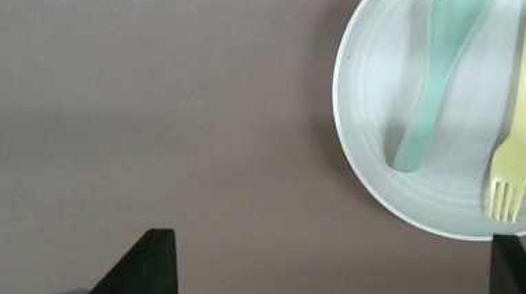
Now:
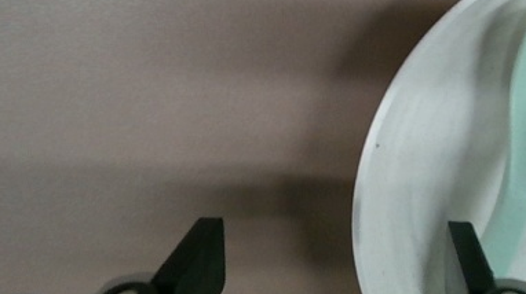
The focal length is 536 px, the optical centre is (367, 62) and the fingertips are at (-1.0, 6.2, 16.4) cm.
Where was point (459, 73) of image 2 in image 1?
[397, 16]
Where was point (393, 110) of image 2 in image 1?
[354, 37]
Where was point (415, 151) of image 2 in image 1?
[374, 63]
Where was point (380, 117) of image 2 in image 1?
[344, 40]
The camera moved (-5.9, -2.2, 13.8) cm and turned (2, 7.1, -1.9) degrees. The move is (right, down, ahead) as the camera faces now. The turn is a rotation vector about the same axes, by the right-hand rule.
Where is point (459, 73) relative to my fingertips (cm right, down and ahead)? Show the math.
Same point in image 1: (397, 16)
Lens distortion: small
With the camera's turn undone = (397, 16) rotated by (-2, -7.1, 1.9) degrees = (332, 35)
Disparity in x = 332 - 459 = -127 px
Pixels from centre = 332 - 367 = -35 px
Depth = (focal length × move right - pixels from centre × move ahead) / disparity = (536 × (-5.9) - (-35) × 13.8) / (-127) = (-3162.4 - (-483)) / (-127) = -2679.4 / (-127) = 21.1 cm
Right of the camera = (x - centre x) × depth / focal length = (459 - 367) × 21.1 / 536 = 3.6 cm
Down from the camera = (y - centre y) × depth / focal length = (73 - 62) × 21.1 / 536 = 0.4 cm
From the fingertips = (right, down, depth) - fingertips = (3.6, 0.4, 21.1) - (-1.0, 6.2, 16.4) = (4.6, -5.8, 4.7) cm
Is that point where the fingertips would close? no
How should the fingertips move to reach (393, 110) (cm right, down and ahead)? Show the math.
Same point in image 1: (354, 37)
Lens distortion: small
With the camera's turn undone = (354, 37) rotated by (-2, -7.1, 1.9) degrees = (288, 54)
Disparity in x = 288 - 393 = -105 px
Pixels from centre = 288 - 367 = -79 px
Depth = (focal length × move right - pixels from centre × move ahead) / disparity = (536 × (-5.9) - (-79) × 13.8) / (-105) = (-3162.4 - (-1090.2)) / (-105) = -2072.2 / (-105) = 19.7 cm
Right of the camera = (x - centre x) × depth / focal length = (393 - 367) × 19.7 / 536 = 1.0 cm
Down from the camera = (y - centre y) × depth / focal length = (110 - 62) × 19.7 / 536 = 1.8 cm
From the fingertips = (right, down, depth) - fingertips = (1.0, 1.8, 19.7) - (-1.0, 6.2, 16.4) = (2.0, -4.4, 3.3) cm
Is that point where the fingertips would close? no
